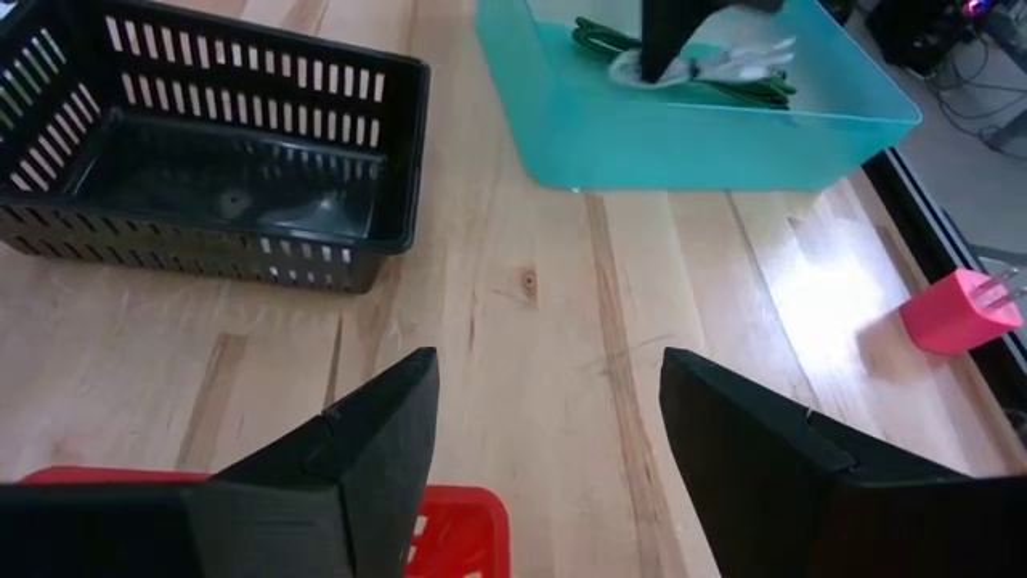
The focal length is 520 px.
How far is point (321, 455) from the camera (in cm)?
6.2
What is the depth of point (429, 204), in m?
0.27
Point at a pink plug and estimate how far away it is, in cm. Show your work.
Position in the image: (960, 313)
Endpoints: (950, 273), (983, 343)
Apparent size = √((983 - 950)² + (343 - 273)²) = 77 px
Physical size ≈ 4.2 cm
Distance from the camera = focal length · physical size / apparent size = 520 · 4.2 / 77 = 28.4 cm
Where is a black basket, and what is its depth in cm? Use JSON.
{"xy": [211, 161], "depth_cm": 24.4}
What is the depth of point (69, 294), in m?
0.20
